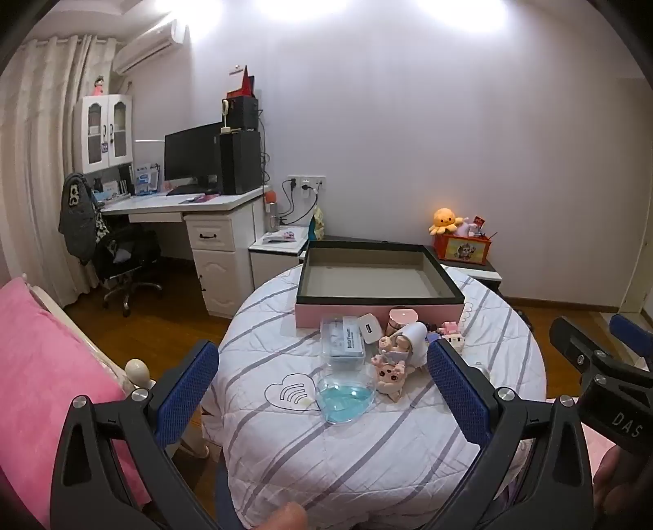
[request] In this image, which is closer: the point at (379, 468) or the point at (154, 300)? Tell me briefly.
[reply] Going with the point at (379, 468).
[request] how far away is the point at (254, 280) from the point at (154, 300)
Report lengths in metres. Roughly is fine. Tell me briefly.
[reply] It comes to 0.9 m.
[request] What depth does the camera see the point at (366, 59) at, in metres? Roughly is fine. Tell me briefly.
[reply] Around 1.1 m.
[request] Judge whether the point at (171, 154) lies more than 1 m away from the camera. Answer yes or no.
[reply] Yes.
[request] How far off is the point at (379, 468) from the point at (414, 85), in metres? Roughly is fine. Tell me briefly.
[reply] ~1.7 m
[request] what is distance of the point at (254, 280) to the camera
Report lengths in metres. Roughly is fine. Tell me briefly.
[reply] Looks like 1.5 m.
